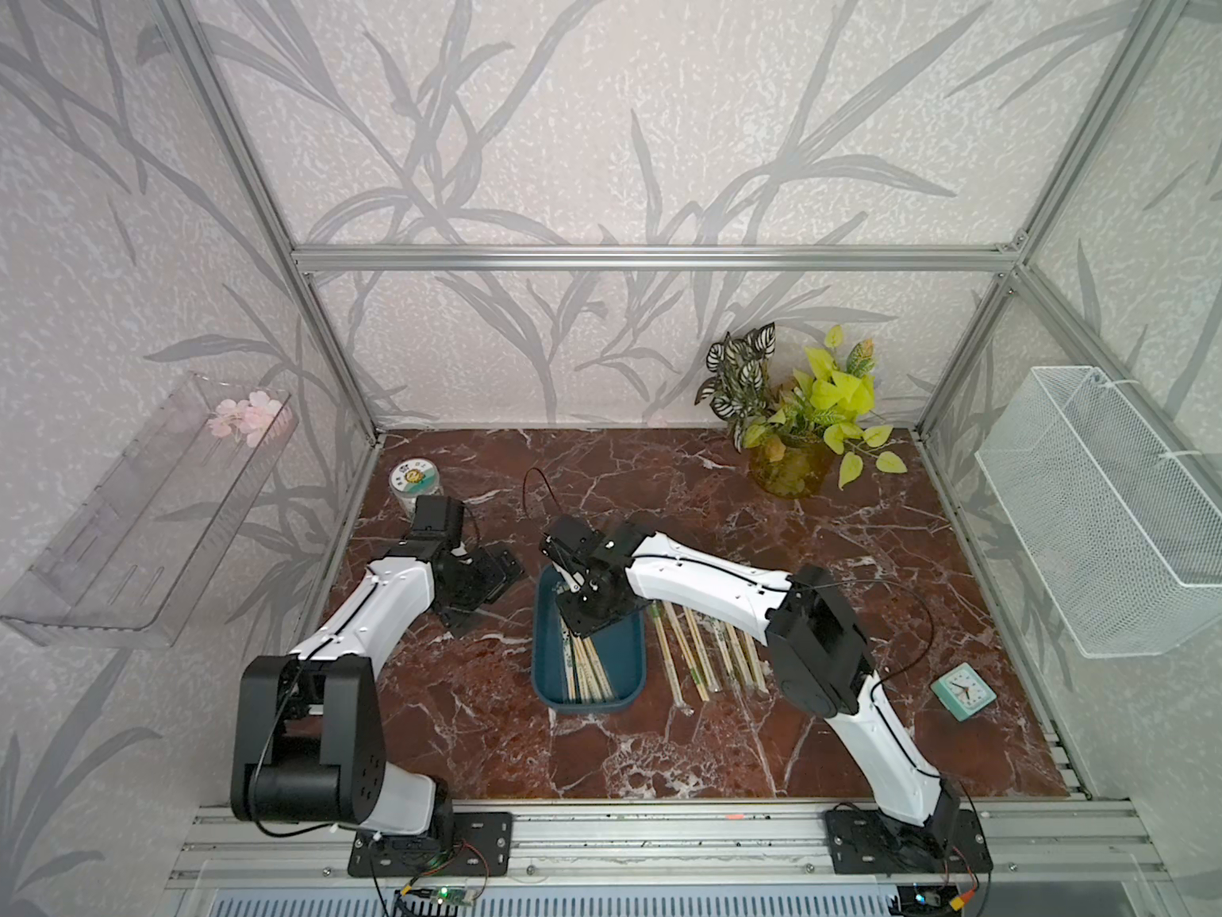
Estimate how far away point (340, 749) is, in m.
0.435
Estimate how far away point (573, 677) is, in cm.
88.8
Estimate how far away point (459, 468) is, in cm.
116.6
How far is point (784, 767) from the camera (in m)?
0.814
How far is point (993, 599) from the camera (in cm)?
103.0
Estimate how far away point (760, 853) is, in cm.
74.7
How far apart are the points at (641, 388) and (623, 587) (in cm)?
62.0
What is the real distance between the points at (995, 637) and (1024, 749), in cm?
17.2
